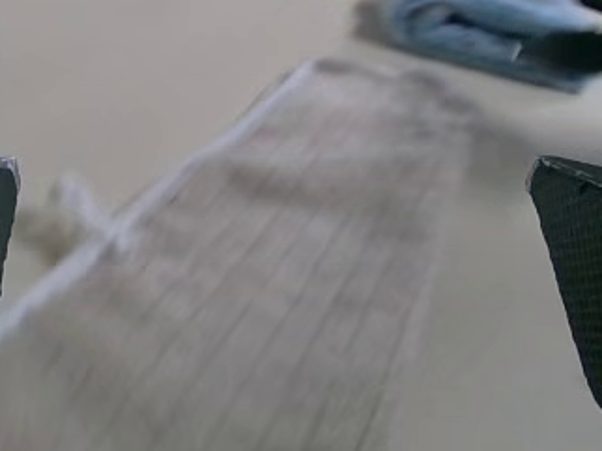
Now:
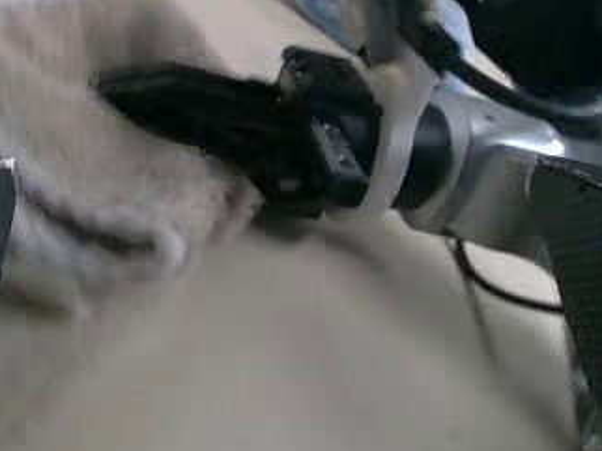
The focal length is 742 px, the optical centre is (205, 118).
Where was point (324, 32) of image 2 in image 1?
[434, 59]
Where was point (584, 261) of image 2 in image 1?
on the gripper
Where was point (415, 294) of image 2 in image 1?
out of view
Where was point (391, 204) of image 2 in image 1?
hidden
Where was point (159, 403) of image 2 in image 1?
out of view
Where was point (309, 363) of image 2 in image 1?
[594, 421]
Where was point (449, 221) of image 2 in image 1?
out of view
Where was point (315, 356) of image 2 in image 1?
[595, 411]
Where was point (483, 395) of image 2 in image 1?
out of view
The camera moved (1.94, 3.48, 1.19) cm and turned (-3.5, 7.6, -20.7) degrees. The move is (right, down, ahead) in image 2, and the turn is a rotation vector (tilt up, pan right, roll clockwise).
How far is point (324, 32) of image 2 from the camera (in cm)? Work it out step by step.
In image 1: (434, 59)
Lens distortion: small
Corrected for the turn = (434, 59) rotated by (3.5, -7.6, 20.7) degrees = (346, 82)
Parallax in y = 82 - 32 = 50 px
Pixels from centre = 82 - 118 = -36 px
Depth = (focal length × move down - pixels from centre × move ahead) / parallax = (742 × 3.48 - (-36) × 1.19) / 50 = (2582.16 - (-42.84)) / 50 = 2625 / 50 = 52.5 cm
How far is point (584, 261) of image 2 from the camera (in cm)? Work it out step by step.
In image 1: it moves with the camera, so can't triangulate
Depth by eye ≈ 8.9 cm
